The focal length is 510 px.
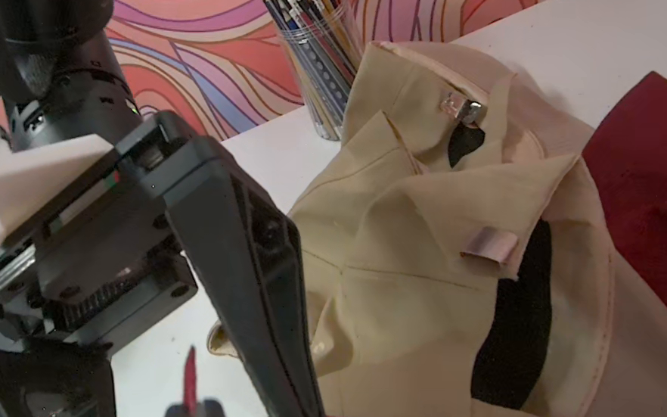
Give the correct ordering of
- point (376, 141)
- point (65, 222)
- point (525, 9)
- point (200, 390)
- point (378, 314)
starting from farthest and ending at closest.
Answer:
1. point (525, 9)
2. point (200, 390)
3. point (376, 141)
4. point (378, 314)
5. point (65, 222)

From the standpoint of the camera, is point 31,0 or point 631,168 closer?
point 31,0

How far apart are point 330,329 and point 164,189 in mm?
247

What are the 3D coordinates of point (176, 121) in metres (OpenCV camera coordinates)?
(-0.051, -0.026, 0.158)

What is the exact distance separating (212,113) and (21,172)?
2.166 feet

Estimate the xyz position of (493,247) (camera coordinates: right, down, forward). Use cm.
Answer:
(7.3, 1.5, 28.0)

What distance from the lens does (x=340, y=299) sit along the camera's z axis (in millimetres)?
386

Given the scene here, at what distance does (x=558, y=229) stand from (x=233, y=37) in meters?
0.492

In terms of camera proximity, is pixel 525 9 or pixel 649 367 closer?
pixel 649 367

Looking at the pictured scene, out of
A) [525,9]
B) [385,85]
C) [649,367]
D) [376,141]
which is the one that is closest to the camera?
[649,367]

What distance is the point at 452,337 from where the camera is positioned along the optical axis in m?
0.314

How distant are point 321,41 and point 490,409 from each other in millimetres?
369

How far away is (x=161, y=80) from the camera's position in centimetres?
69.7

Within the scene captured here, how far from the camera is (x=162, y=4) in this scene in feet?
2.058

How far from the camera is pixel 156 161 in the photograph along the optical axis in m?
0.150

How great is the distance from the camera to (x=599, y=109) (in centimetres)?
54.5

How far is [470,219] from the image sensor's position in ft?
0.969

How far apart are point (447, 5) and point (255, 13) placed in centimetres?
25.6

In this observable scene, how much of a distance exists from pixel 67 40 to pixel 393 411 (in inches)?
8.79

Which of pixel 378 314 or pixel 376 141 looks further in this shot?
pixel 376 141

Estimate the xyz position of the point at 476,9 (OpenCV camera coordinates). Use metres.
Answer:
(0.183, -0.253, 0.728)

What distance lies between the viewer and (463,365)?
0.977 feet

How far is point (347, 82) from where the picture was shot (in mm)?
581
